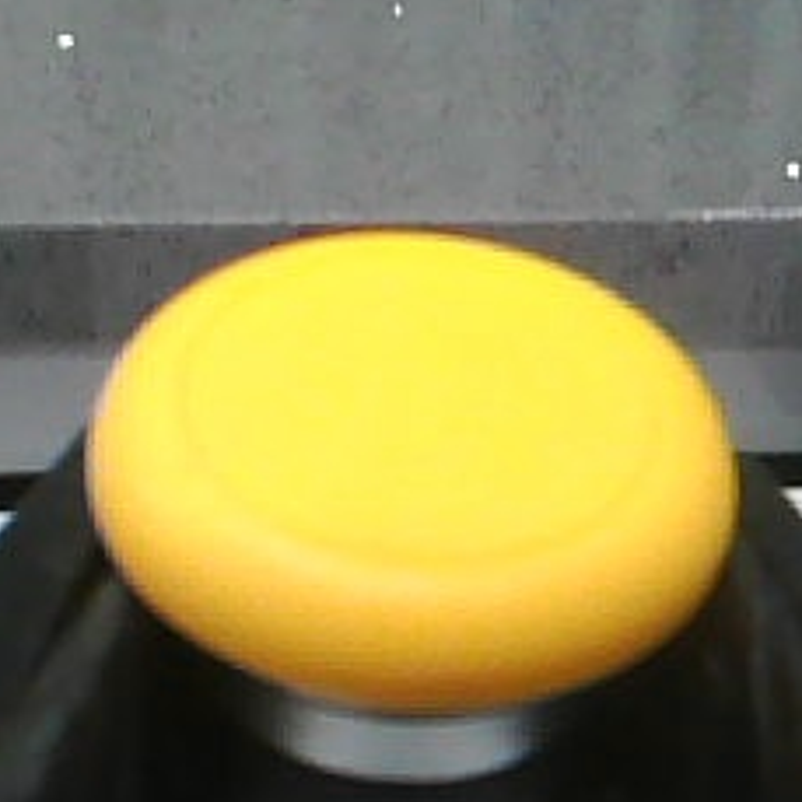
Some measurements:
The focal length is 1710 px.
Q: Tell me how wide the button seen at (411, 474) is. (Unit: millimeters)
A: 39 mm
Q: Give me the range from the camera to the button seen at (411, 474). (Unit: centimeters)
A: 9.9 cm
